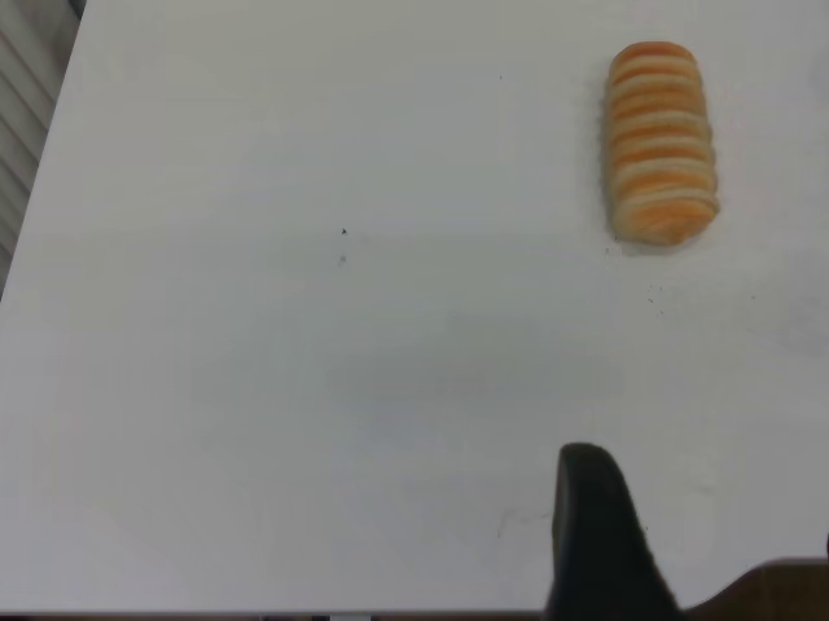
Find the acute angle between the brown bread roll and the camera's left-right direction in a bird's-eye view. Approx. 86 deg
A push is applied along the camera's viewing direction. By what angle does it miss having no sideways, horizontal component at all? Approx. 27 deg
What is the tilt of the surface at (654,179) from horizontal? Approx. 16 deg
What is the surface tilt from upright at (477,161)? Approx. 90 deg
